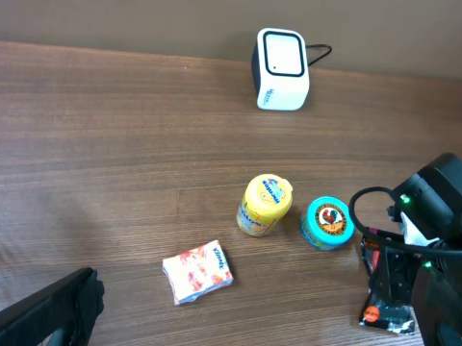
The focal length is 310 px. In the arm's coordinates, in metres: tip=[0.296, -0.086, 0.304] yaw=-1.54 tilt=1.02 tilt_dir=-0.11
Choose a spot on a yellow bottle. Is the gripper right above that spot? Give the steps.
Yellow bottle: at (267, 201)
Spot straight below the gripper: (193, 342)
Gap right in the picture: about 0.063 m
Gap up in the picture: about 0.143 m
Picture right, in the arm's axes = (cos(yaw), sin(yaw)) = (cos(-1.54), sin(-1.54)) = (0.031, -1.000)
Picture up, in the arm's axes = (-sin(yaw), cos(yaw)) = (1.000, 0.031)
Move = gap right * picture right + gap up * picture up = 0.063 * (0.031, -1.000) + 0.143 * (1.000, 0.031) = (0.145, -0.059) m
Target = tip + move = (0.296, -0.086) + (0.145, -0.059) = (0.441, -0.145) m
Length of the move = sqrt(0.145^2 + (-0.059)^2) = 0.157 m
Lined up (within 0.02 m)? 0.157 >= 0.02, so no
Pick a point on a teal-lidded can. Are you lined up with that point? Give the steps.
Teal-lidded can: at (326, 225)
Spot straight below the gripper: (193, 342)
Gap right in the picture: about 0.165 m
Gap up in the picture: about 0.146 m
Picture right, in the arm's axes = (cos(yaw), sin(yaw)) = (cos(-1.54), sin(-1.54)) = (0.031, -1.000)
Picture up, in the arm's axes = (-sin(yaw), cos(yaw)) = (1.000, 0.031)
Move = gap right * picture right + gap up * picture up = 0.165 * (0.031, -1.000) + 0.146 * (1.000, 0.031) = (0.151, -0.160) m
Target = tip + move = (0.296, -0.086) + (0.151, -0.160) = (0.447, -0.246) m
Length of the move = sqrt(0.151^2 + (-0.160)^2) = 0.220 m
Lined up (within 0.02 m)? 0.220 >= 0.02, so no
